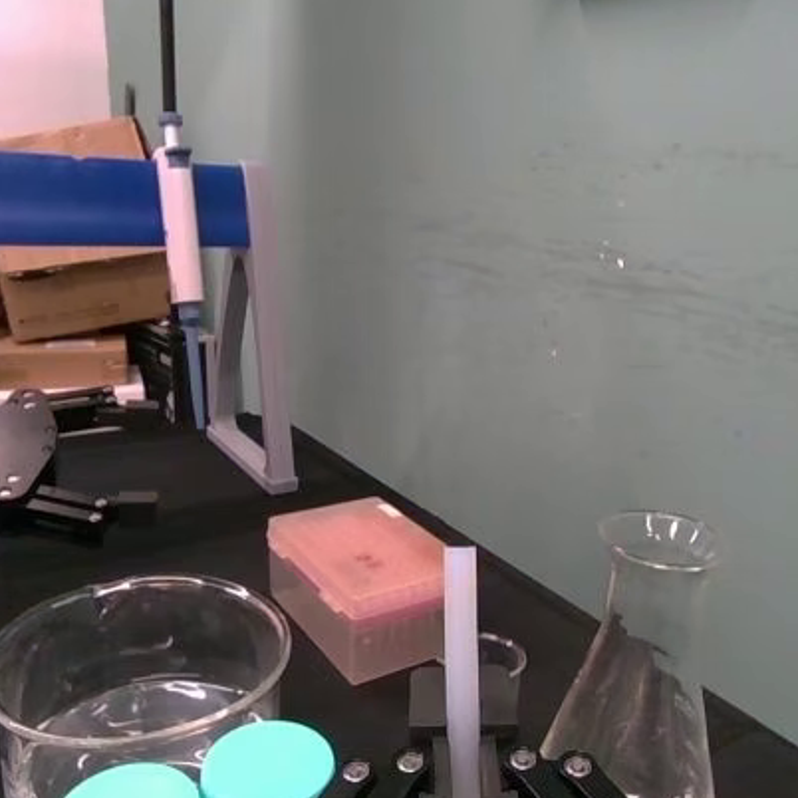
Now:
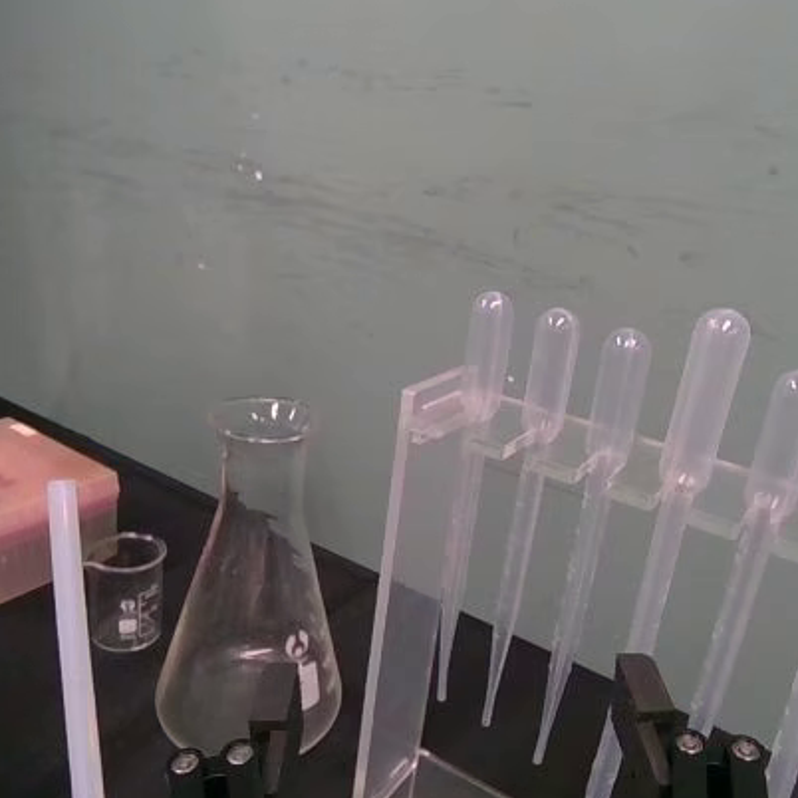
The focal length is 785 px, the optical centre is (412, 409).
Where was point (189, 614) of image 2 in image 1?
[554, 741]
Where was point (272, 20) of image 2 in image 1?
[646, 108]
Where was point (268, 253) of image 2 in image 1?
[626, 341]
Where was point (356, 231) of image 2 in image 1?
[727, 320]
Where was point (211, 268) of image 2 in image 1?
[564, 356]
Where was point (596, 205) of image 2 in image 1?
out of view
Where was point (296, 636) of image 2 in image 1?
out of view
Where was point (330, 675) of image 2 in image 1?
out of view
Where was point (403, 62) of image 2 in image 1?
[796, 138]
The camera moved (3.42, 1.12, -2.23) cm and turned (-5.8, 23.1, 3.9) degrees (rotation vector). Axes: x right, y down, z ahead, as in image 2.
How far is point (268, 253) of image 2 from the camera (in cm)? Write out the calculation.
Same point in image 1: (626, 341)
Lens distortion: small
With the camera's turn undone = (626, 341) rotated by (5.8, -23.1, -3.9) degrees = (297, 258)
Disparity in x = 297 − 268 = 29 px
Pixels from centre = 297 − 412 = -115 px
Depth = (focal length × move right − pixels from centre × move ahead) ÷ disparity = (785 × 3.42 − (-115) × (-2.23)) ÷ 29 = (2684.7 − 256.45) ÷ 29 = 2428.25 ÷ 29 = 83.7 cm
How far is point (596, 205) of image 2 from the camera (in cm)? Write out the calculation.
Same point in image 1: out of view, so can't triangulate
Depth by eye ≈ 62.5 cm
